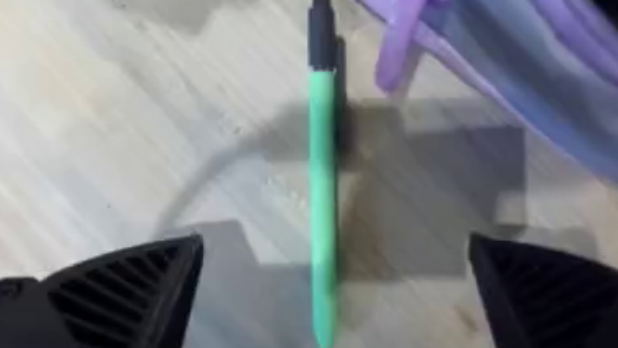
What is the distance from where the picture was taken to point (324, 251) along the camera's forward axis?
0.239 meters

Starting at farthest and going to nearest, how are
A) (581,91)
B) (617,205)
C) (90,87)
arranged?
(90,87) > (617,205) > (581,91)

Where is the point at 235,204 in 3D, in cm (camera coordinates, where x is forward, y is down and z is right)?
(25.0, 1.3, -3.1)

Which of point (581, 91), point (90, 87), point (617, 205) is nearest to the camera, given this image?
point (581, 91)

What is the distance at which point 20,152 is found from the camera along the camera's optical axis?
0.259 m

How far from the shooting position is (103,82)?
0.826ft

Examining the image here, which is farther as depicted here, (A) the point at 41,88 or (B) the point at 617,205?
(A) the point at 41,88

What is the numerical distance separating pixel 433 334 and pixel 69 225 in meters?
0.162

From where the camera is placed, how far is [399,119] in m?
0.239

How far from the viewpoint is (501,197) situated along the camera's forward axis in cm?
23.6

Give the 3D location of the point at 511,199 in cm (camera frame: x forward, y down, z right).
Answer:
(23.6, 1.0, 8.1)

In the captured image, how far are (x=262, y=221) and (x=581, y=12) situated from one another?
0.148 m

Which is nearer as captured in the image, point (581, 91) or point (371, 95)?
point (581, 91)

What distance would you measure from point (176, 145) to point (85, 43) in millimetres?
56

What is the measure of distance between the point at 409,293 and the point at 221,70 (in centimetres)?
12.0

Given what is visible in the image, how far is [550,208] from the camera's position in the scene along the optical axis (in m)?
0.235

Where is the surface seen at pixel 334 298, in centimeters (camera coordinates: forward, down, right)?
(24.2, 5.1, 1.0)

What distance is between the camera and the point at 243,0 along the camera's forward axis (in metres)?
0.242

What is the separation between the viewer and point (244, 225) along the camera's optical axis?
0.819 ft

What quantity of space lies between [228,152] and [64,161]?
0.234 ft

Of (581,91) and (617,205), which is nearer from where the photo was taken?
(581,91)

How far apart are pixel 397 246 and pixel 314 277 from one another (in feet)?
0.119

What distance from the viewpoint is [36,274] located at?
0.264 meters
